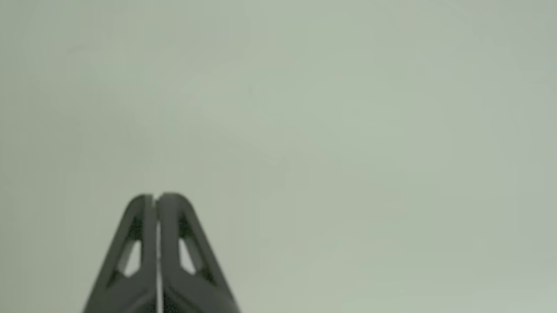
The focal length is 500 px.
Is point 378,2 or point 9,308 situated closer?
point 378,2

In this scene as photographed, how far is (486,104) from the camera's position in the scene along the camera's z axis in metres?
0.769

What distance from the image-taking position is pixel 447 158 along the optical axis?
80.1 centimetres

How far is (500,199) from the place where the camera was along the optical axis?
0.851 m

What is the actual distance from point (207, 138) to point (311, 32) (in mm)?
198

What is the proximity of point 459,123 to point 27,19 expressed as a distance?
60.4 centimetres

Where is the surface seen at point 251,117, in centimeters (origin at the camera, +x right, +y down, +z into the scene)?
(-3.8, -5.5, 71.6)

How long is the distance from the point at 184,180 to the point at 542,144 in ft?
1.672

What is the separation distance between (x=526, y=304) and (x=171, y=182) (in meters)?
0.657

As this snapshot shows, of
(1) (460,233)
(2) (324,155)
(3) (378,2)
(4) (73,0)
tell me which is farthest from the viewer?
(1) (460,233)

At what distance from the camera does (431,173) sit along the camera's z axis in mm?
808

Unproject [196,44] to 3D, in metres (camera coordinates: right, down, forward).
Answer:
(-0.106, -0.147, 0.650)

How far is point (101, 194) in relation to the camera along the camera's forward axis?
2.381 ft

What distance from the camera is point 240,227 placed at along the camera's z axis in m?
0.800

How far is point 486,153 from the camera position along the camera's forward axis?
80.7cm

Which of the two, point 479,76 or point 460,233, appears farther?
point 460,233

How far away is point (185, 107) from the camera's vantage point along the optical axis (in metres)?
0.688

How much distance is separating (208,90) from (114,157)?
0.169m

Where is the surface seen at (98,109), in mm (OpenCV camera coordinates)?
(-245, -66, 663)

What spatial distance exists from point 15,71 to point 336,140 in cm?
45.9

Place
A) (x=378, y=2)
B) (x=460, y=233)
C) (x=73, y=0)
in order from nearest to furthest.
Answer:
1. (x=73, y=0)
2. (x=378, y=2)
3. (x=460, y=233)

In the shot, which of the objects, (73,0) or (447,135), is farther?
(447,135)

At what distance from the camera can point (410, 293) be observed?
91.8cm
